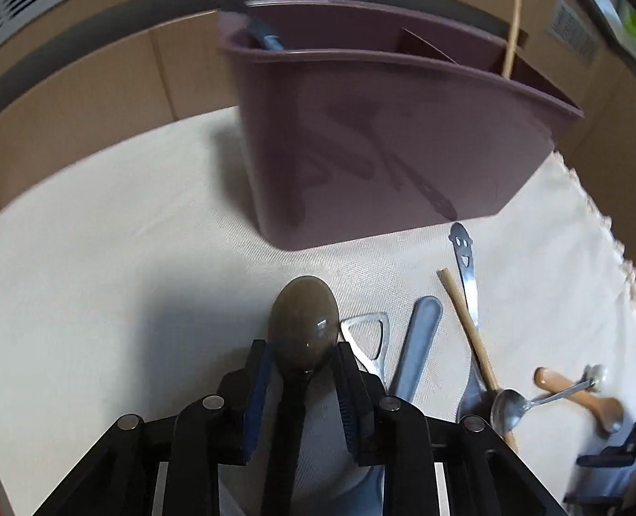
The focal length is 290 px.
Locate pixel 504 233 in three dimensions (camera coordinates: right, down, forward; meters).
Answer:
(0.132, -0.019, 0.171)

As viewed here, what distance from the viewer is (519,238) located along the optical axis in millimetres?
170

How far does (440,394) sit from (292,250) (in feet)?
0.343

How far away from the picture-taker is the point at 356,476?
0.097m

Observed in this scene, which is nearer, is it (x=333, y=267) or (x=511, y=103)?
(x=511, y=103)

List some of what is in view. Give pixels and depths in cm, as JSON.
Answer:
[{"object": "dark spoon", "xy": [303, 322], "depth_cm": 11.9}, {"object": "maroon utensil caddy", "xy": [391, 146], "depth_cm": 9.5}, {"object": "smiley-handled utensil", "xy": [462, 248], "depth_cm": 16.0}]

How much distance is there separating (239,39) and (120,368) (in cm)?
14.8

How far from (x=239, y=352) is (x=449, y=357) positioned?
4.04 inches

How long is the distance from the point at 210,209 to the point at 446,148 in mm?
127

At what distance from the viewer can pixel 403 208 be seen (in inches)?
5.36

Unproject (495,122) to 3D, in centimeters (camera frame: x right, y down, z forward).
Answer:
(7.4, -5.6, 9.1)

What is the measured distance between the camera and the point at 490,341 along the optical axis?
133 millimetres

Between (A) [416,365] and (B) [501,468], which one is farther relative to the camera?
(A) [416,365]

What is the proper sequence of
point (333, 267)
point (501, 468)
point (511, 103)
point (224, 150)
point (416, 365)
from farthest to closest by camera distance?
point (224, 150), point (333, 267), point (416, 365), point (511, 103), point (501, 468)

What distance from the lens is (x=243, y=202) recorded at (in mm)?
159

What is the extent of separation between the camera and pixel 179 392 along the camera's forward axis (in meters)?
0.107

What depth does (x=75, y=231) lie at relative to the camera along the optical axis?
0.138 meters

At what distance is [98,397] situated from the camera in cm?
9.7
